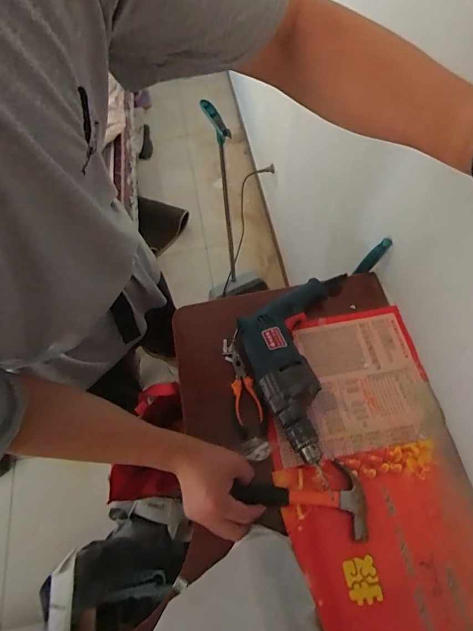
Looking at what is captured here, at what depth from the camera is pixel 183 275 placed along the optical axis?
68.36 inches

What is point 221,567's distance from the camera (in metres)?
0.51

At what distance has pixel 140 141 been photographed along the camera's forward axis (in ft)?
7.00

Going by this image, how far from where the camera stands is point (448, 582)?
513 millimetres

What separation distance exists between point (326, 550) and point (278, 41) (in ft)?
2.03

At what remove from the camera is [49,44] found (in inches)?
9.81

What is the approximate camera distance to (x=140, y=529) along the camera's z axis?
3.695 ft

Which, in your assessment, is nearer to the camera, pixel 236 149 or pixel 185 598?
pixel 185 598

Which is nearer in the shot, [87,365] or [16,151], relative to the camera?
[16,151]

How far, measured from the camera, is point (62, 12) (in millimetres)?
243

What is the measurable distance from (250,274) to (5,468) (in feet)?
3.86

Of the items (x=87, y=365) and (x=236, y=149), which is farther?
(x=236, y=149)

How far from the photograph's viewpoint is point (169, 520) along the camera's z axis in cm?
99.3

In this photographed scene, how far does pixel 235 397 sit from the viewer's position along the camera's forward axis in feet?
2.13

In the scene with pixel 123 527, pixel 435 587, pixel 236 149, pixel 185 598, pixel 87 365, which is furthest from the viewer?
pixel 236 149

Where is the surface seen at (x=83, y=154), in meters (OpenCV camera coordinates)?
(-0.132, -0.139, 0.337)

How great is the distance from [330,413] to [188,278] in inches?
47.42

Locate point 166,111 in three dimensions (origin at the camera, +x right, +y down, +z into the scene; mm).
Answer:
(-404, -1184, 2270)

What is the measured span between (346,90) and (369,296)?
0.42 meters

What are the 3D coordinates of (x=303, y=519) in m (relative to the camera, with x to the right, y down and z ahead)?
(0.095, 0.290, 0.554)

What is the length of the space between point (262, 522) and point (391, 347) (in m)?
0.35

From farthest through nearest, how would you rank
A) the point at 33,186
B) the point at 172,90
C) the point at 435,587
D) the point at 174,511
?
the point at 172,90, the point at 174,511, the point at 435,587, the point at 33,186

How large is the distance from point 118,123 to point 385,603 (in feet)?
5.56
